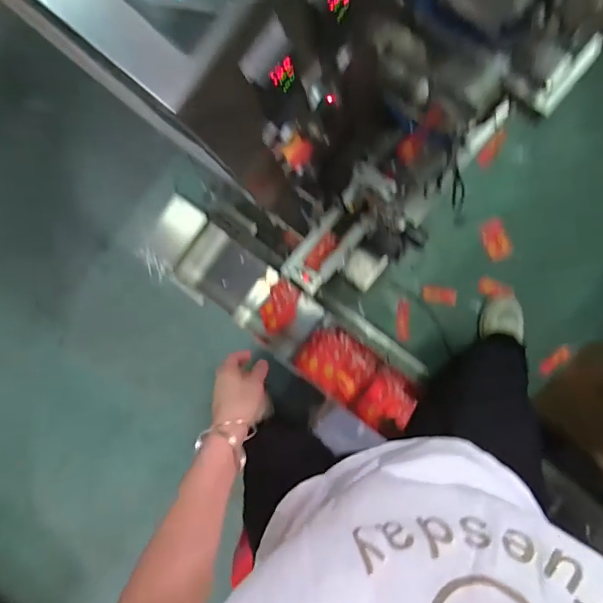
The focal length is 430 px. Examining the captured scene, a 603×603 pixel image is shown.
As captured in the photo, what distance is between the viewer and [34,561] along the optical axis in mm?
1370

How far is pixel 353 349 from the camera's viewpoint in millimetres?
888

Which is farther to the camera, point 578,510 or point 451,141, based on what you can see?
point 451,141

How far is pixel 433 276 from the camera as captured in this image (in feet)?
4.060

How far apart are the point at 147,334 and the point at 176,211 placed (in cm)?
55.3

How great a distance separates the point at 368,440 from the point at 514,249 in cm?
71.9

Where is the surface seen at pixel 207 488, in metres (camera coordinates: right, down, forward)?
(-0.094, 0.186, 0.430)

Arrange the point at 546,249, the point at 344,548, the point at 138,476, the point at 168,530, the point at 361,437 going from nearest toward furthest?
the point at 344,548 < the point at 168,530 < the point at 361,437 < the point at 546,249 < the point at 138,476

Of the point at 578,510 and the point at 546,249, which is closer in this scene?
the point at 578,510

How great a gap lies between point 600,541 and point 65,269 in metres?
1.545

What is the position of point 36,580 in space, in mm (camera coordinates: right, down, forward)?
(-829, 872, 1350)

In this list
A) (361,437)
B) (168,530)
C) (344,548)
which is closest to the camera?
(344,548)

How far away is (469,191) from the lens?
4.406 feet

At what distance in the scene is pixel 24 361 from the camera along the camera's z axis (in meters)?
1.443

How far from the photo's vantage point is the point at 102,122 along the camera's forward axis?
1239mm

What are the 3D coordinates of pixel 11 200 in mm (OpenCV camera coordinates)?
(-916, -319, 1363)

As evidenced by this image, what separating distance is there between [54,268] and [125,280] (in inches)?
10.21

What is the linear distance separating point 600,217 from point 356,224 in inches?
27.83

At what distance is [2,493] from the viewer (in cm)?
142.3

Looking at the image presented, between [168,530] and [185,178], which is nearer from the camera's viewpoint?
[168,530]

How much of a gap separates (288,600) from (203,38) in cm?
36.0

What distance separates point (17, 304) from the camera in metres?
1.430

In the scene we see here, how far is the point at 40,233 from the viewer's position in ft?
4.542
